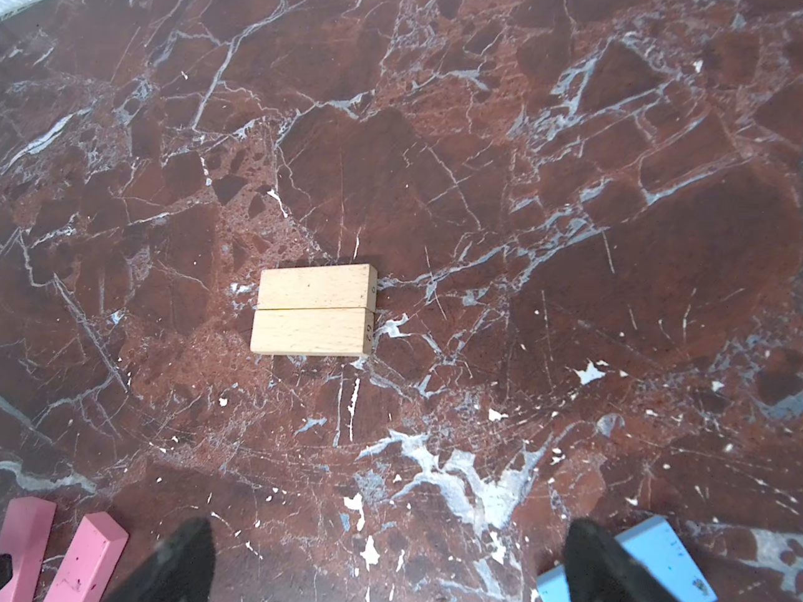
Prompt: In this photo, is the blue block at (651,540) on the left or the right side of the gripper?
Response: Right

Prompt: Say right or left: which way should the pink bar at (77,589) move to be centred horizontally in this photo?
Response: Right

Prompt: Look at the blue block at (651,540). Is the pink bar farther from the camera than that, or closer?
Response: Farther

